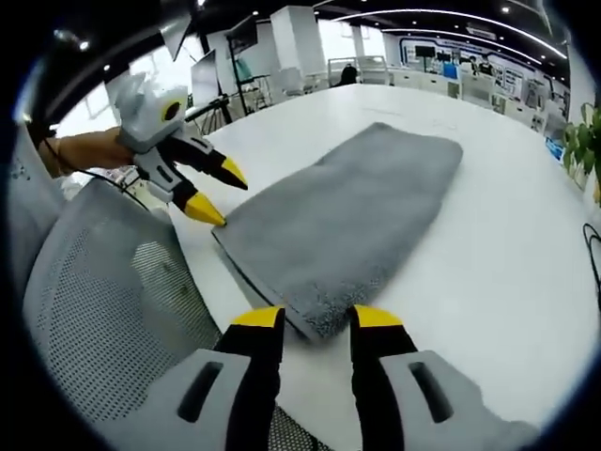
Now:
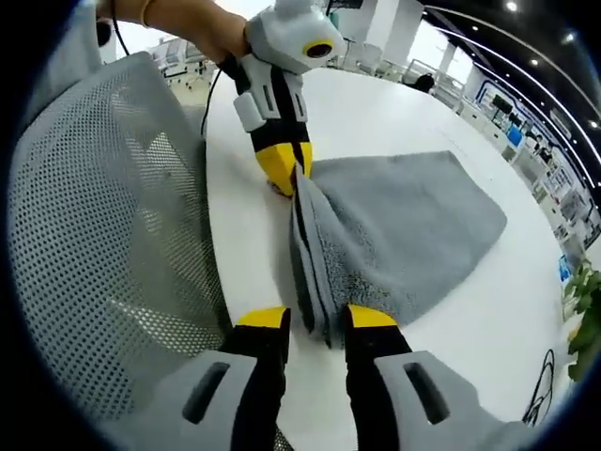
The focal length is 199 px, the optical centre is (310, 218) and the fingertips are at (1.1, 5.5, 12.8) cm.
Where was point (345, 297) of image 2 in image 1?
[304, 303]
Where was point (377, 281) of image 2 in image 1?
[326, 275]
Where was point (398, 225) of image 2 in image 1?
[337, 212]
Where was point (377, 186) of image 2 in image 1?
[308, 192]
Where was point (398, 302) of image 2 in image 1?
[362, 284]
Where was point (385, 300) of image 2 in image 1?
[346, 289]
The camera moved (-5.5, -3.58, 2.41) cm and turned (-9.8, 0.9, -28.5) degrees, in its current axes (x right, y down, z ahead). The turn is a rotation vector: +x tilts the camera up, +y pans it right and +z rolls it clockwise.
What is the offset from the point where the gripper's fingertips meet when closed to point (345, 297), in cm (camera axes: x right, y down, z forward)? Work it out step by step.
Match in image 1: (304, 303)
Lens distortion: small
Without the rotation = (304, 303) rotated by (9.8, -0.9, 28.5) degrees = (272, 254)
Shift in x = 272 - 345 = -73 px
Pixels from centre = 272 - 310 = -38 px
Depth = (focal length * move right - pixels from centre * move ahead) / shift = (199 * (-5.5) - (-38) * 2.41) / (-73) = (-1094.5 - (-91.58)) / (-73) = -1002.92 / (-73) = 13.7 cm
Right of the camera ~ 2.6 cm
Down from the camera ~ 5.8 cm
From the fingertips = (right, down, depth) - fingertips = (2.6, 5.8, 13.7) - (1.1, 5.5, 12.8) = (1.5, 0.3, 0.9) cm
Is that point where the fingertips would close? maybe
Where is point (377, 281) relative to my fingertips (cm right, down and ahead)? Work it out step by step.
Match in image 1: (326, 275)
Lens distortion: small
Without the rotation = (326, 275) rotated by (9.8, -0.9, 28.5) degrees = (302, 241)
Shift in x = 302 - 377 = -75 px
Pixels from centre = 302 - 310 = -8 px
Depth = (focal length * move right - pixels from centre * move ahead) / shift = (199 * (-5.5) - (-8) * 2.41) / (-75) = (-1094.5 - (-19.28)) / (-75) = -1075.22 / (-75) = 14.3 cm
Right of the camera ~ 5.2 cm
Down from the camera ~ 4.8 cm
From the fingertips = (right, down, depth) - fingertips = (5.2, 4.8, 14.3) - (1.1, 5.5, 12.8) = (4.1, -0.7, 1.5) cm
Is that point where the fingertips would close? no
